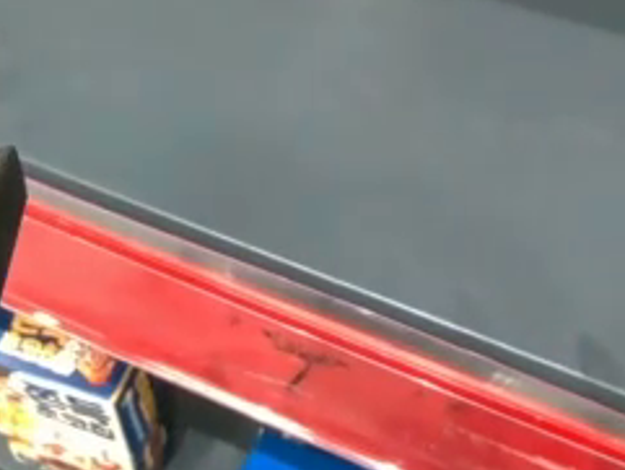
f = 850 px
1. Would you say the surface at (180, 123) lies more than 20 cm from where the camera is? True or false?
true
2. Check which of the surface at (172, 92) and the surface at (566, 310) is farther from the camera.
the surface at (172, 92)
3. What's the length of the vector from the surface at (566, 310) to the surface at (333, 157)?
~8.9 cm
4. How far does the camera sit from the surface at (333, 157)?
~28.6 cm
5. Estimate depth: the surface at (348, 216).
~27.2 cm
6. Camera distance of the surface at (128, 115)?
~28.9 cm
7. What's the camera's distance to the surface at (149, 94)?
~29.6 cm
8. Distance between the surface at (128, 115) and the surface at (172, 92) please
~1.8 cm
